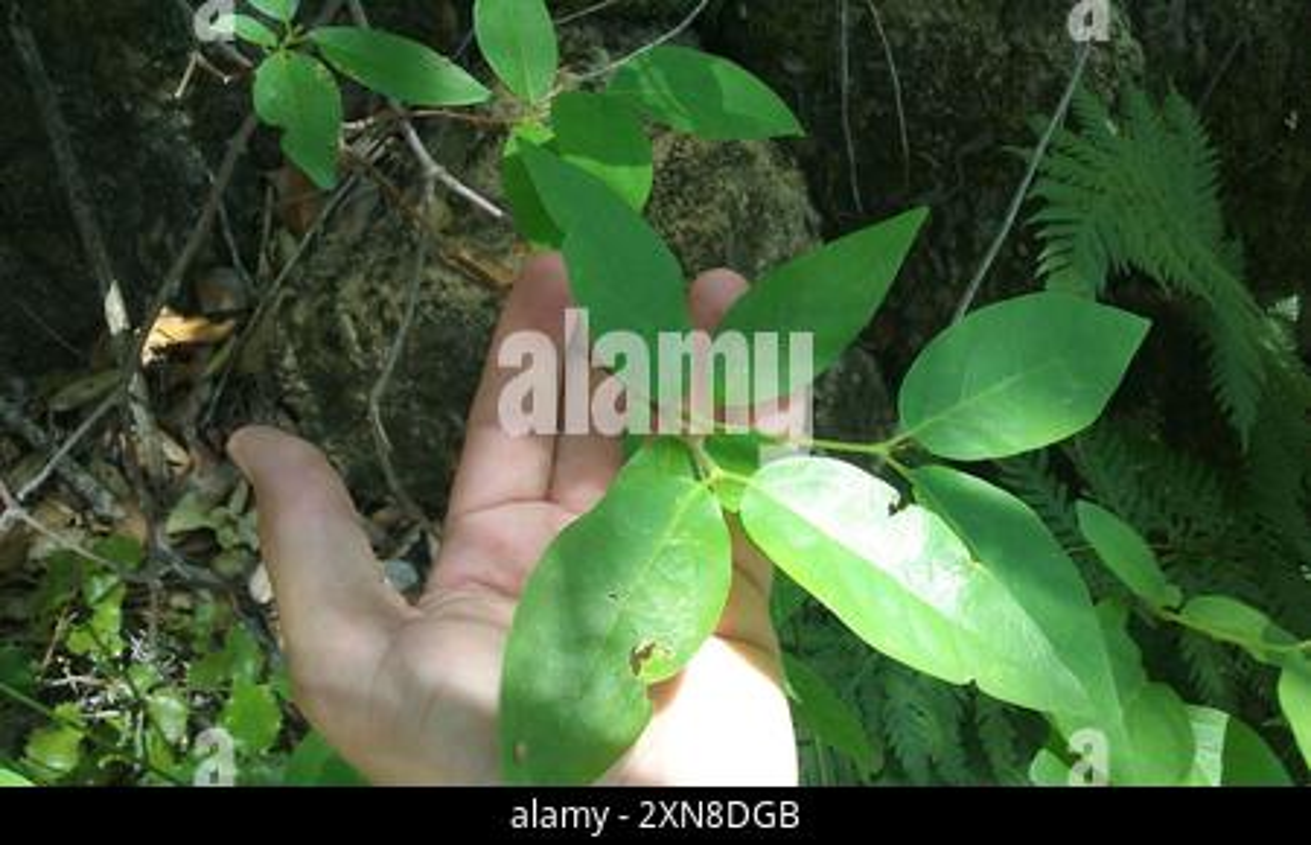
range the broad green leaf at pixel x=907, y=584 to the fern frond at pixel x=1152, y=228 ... 421 mm.
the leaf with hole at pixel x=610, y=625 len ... 76 mm.
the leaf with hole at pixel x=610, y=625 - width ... 39 mm.
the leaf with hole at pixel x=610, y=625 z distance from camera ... 473 mm.
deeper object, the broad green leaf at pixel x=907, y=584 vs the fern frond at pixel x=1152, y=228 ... The fern frond.
